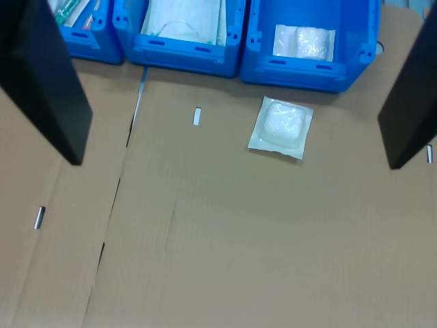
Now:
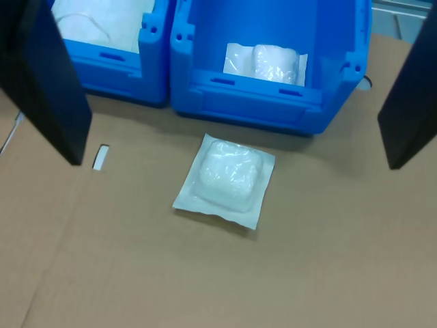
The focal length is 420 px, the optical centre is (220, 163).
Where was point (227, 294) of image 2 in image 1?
[286, 199]
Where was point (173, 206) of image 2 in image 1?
[248, 146]
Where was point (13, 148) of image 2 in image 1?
[142, 113]
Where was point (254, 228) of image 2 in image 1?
[301, 158]
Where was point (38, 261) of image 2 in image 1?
[172, 183]
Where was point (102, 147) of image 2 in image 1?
[196, 109]
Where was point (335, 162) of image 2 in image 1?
[355, 111]
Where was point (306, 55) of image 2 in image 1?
[334, 30]
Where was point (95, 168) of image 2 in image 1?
[195, 123]
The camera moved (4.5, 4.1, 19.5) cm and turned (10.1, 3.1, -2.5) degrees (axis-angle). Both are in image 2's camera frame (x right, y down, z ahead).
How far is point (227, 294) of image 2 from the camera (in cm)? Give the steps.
Match in image 1: (286, 199)
Lens distortion: small
With the camera's turn undone = (286, 199) rotated by (-10.1, -3.1, 2.5) degrees = (261, 277)
Shift in x = 261 - 227 = 34 px
Pixels from centre = 261 - 220 = 41 px
Depth = (focal length * move right - pixels from centre * move ahead) / shift = (420 * 4.5 - 41 * 19.5) / 34 = (1890 - 799.5) / 34 = 1090.5 / 34 = 32.1 cm
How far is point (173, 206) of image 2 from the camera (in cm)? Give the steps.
Match in image 1: (248, 146)
Lens distortion: small
With the camera's turn undone = (248, 146) rotated by (-10.1, -3.1, 2.5) degrees = (224, 221)
Shift in x = 224 - 173 = 51 px
Pixels from centre = 224 - 220 = 4 px
Depth = (focal length * move right - pixels from centre * move ahead) / shift = (420 * 4.5 - 4 * 19.5) / 51 = (1890 - 78) / 51 = 1812 / 51 = 35.5 cm
